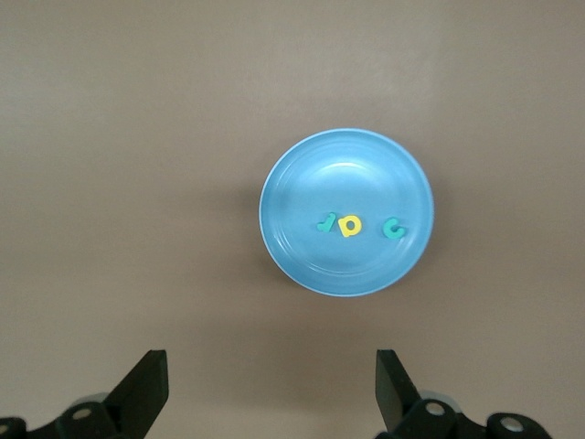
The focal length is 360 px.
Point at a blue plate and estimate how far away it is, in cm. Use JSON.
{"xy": [345, 200], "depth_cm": 42.3}
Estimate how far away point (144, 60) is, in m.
0.41
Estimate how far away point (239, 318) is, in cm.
47.9
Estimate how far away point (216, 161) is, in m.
0.43
